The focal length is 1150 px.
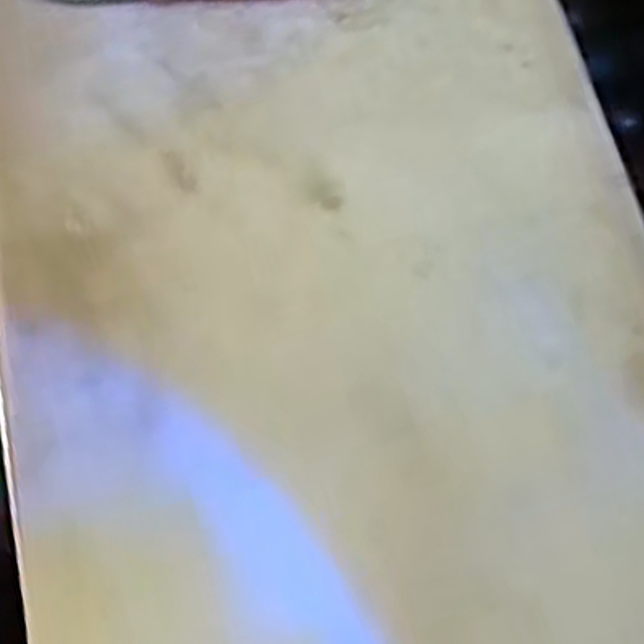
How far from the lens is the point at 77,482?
1.545 feet

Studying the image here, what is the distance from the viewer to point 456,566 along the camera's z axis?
46.3 cm

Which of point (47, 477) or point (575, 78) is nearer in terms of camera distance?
point (47, 477)

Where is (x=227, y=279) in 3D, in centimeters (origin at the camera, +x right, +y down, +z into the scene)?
(-4.3, -1.9, 51.5)

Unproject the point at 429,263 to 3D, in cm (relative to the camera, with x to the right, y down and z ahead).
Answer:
(4.7, -2.6, 51.7)

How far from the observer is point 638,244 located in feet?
1.787

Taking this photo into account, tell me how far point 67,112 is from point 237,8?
0.352ft

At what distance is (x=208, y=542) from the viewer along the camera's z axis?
0.466m

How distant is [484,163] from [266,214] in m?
0.108

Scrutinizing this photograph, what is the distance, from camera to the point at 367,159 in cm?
54.9

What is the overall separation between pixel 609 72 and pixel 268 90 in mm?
217

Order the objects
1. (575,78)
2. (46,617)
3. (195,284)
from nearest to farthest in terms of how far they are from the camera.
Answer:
1. (46,617)
2. (195,284)
3. (575,78)

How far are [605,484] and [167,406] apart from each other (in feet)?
0.594

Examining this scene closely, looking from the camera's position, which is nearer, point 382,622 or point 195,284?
point 382,622

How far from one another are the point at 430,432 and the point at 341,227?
0.347ft

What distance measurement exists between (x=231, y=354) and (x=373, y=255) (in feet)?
0.259

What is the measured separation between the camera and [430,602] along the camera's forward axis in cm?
46.0

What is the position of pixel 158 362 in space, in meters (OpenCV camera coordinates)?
(-0.071, 0.018, 0.496)

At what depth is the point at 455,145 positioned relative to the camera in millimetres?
558

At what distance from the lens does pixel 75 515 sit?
46.6 centimetres

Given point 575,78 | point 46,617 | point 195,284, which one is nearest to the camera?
point 46,617

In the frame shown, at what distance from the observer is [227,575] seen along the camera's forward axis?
1.511ft

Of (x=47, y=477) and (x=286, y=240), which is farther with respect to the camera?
(x=286, y=240)
